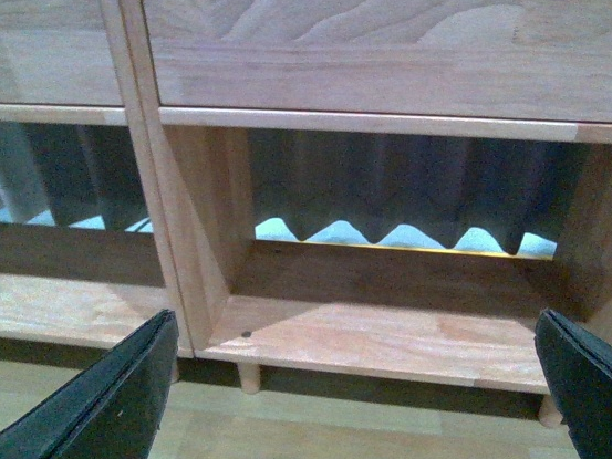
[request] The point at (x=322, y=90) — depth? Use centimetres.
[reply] Looks like 39.1 cm.
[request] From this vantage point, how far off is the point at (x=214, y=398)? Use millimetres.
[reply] Looks like 746 mm.
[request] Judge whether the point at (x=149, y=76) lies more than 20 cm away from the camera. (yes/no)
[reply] yes
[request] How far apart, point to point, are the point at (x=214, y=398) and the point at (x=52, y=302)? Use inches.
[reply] Approximately 12.3 in.
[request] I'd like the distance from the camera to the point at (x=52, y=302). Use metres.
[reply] About 0.739 m.
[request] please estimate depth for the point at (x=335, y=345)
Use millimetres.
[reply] 644 mm, roughly.
